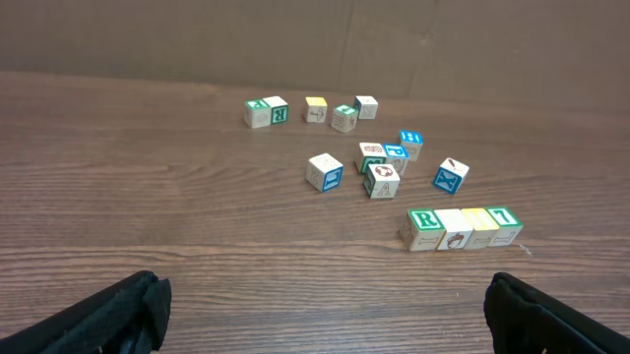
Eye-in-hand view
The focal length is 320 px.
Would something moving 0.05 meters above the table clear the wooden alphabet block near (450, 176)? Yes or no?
yes
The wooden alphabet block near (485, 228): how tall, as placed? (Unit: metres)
I'd say 0.031 meters.
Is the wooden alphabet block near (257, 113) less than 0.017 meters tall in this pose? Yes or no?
no
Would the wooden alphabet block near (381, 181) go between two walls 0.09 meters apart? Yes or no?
yes
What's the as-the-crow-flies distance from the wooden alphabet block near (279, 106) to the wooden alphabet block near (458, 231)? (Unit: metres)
About 0.299 meters apart.
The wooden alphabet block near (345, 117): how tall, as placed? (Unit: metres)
I'd say 0.031 meters.
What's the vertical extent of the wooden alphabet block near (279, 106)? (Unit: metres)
Its top is 0.031 meters up.
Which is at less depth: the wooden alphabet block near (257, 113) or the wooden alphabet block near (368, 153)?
The wooden alphabet block near (368, 153), it seems.
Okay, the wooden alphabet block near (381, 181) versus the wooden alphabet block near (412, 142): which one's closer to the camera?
The wooden alphabet block near (381, 181) sits closer.
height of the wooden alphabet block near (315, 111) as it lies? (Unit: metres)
I'd say 0.030 meters.
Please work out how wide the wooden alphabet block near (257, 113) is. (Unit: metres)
That'd be about 0.037 meters.
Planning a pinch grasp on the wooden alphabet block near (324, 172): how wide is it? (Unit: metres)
Somewhere near 0.047 meters.
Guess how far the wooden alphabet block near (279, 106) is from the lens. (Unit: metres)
0.475 meters from the camera.
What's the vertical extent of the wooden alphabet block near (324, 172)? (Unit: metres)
It stands 0.031 meters high.
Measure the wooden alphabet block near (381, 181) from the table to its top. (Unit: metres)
It's 0.030 meters tall.
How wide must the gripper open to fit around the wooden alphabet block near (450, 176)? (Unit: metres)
Something like 0.031 meters.
